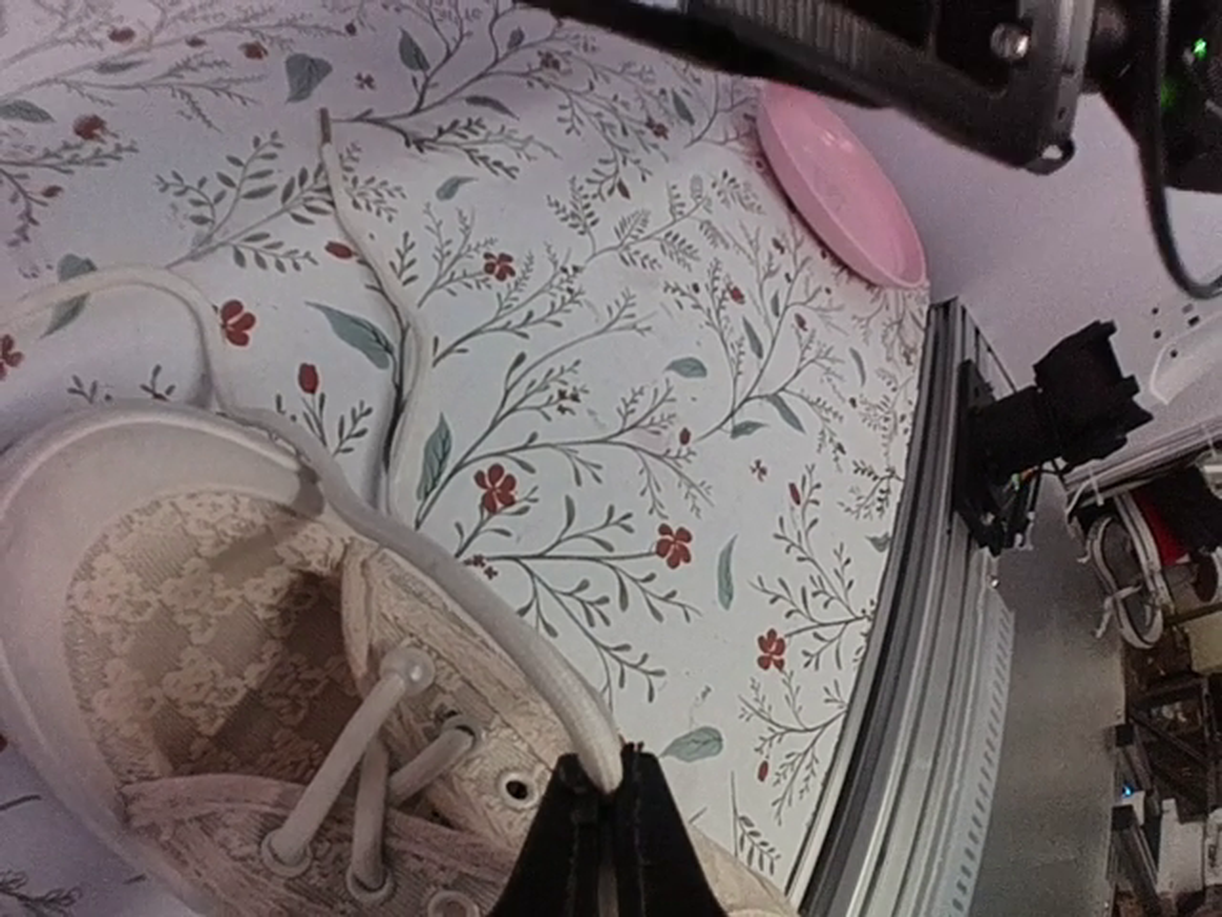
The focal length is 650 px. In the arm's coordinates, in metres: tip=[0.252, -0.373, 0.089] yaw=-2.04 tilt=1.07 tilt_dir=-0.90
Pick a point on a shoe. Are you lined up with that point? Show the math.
Shoe: pixel (231, 639)
Spot straight below the gripper: (518, 774)
Gap right in the image: about -0.055 m
Gap up in the image: about 0.020 m
Image right, in the arm's axes = (cos(yaw), sin(yaw)) = (cos(-2.04), sin(-2.04)) = (-0.452, -0.892)
Image up, in the arm's axes = (-sin(yaw), cos(yaw)) = (0.892, -0.452)
Move = gap right * image right + gap up * image up = -0.055 * (-0.452, -0.892) + 0.020 * (0.892, -0.452) = (0.043, 0.040) m
Goal = tip + move = (0.252, -0.373) + (0.043, 0.040) = (0.295, -0.333) m
Distance to move = sqrt(0.043^2 + 0.040^2) = 0.059 m
Lined up (within 0.02 m)? 0.059 >= 0.02, so no
